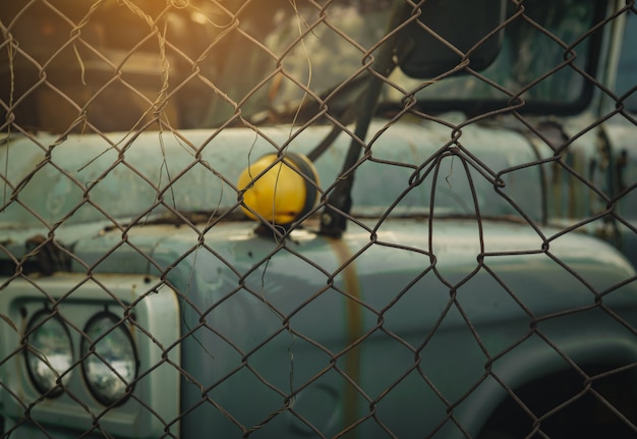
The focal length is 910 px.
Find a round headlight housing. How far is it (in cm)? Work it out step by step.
Pixel: (109, 359)
Endpoints: (104, 313), (113, 403)
Apparent size = sqrt((113 - 104)**2 + (403 - 313)**2) = 90 px
True size ~ 14.6 cm
Distance from the camera = focal length * true size / apparent size = 910 * 14.6 / 90 = 147.6 cm
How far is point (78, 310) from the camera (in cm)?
149.2
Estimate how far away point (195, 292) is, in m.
1.42
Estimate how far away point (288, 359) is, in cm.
144.5
